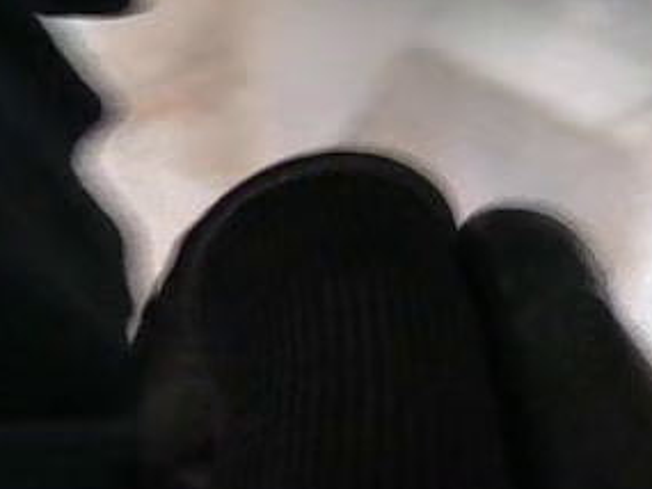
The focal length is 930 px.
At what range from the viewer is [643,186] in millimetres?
783

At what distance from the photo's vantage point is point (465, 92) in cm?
80.3

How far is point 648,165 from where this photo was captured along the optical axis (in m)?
0.79

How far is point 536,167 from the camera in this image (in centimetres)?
78.7

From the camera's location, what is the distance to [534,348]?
0.07 m

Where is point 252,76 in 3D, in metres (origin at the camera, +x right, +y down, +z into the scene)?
(-0.063, -0.143, 0.798)

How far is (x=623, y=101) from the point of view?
80.3cm

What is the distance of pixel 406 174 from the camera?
0.296ft

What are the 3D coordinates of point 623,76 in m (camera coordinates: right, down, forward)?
(0.256, -0.144, 0.808)

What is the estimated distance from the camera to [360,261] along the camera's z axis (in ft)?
0.22

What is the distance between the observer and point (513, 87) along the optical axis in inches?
31.69

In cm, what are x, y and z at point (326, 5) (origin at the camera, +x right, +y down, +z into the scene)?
(0.0, -20.7, 81.7)
